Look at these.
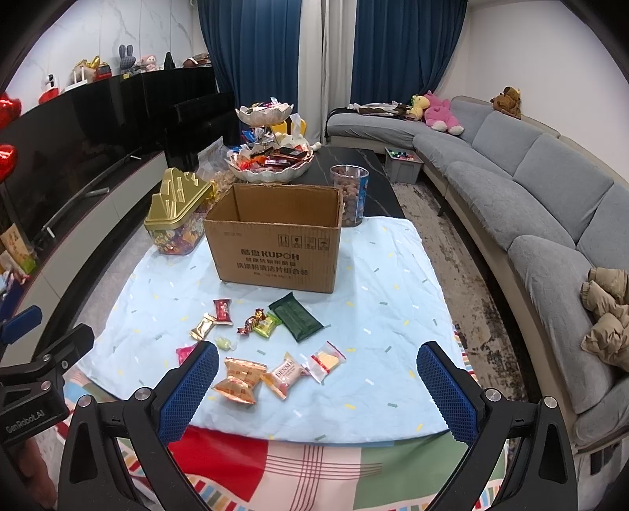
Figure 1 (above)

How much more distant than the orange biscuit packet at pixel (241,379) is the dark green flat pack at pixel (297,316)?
Approximately 11.0 cm.

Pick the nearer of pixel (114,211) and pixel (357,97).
Pixel (114,211).

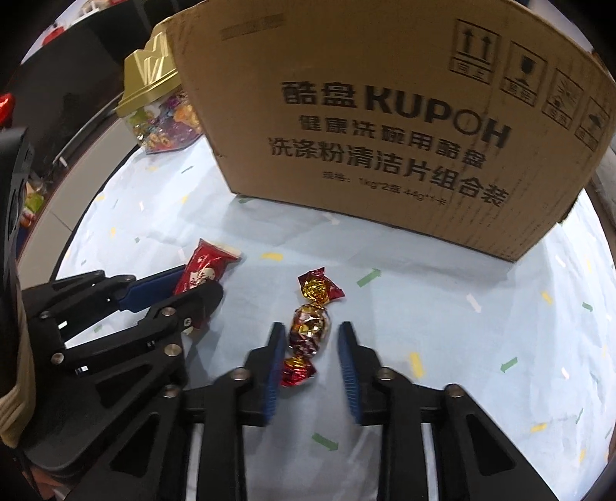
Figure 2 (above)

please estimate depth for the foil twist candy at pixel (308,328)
Approximately 11.1 cm.

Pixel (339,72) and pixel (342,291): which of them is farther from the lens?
Pixel (342,291).

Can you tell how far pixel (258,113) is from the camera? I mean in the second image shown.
Approximately 10.2 cm.

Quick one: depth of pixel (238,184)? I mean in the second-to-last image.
Approximately 46.8 cm.

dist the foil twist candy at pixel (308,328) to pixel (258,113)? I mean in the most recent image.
Approximately 11.2 cm.

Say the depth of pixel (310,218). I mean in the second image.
Approximately 16.2 cm.

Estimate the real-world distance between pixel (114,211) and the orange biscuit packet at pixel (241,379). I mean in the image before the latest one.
Approximately 143.4 cm.

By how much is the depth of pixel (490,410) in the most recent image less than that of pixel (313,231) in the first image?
26.9 cm.

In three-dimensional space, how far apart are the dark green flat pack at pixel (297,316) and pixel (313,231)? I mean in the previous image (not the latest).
Approximately 14.9 cm.

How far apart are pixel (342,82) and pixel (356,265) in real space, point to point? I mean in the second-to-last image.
Approximately 260.9 cm.

